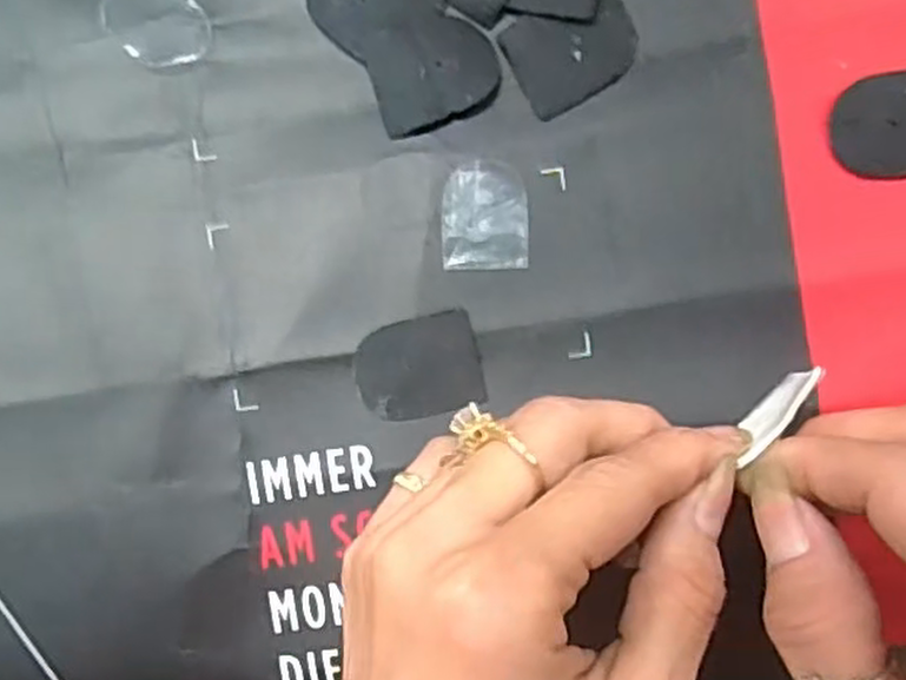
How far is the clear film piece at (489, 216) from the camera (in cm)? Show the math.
Edge pixels: (482, 161), (482, 272)
Actual span ≈ 3.1 cm
Span in the image = 272 - 161 = 111 px
Focal length ≈ 890 px
Distance from the camera = focal length * actual span / span in the image = 890 * 3.1 / 111 = 24.9 cm
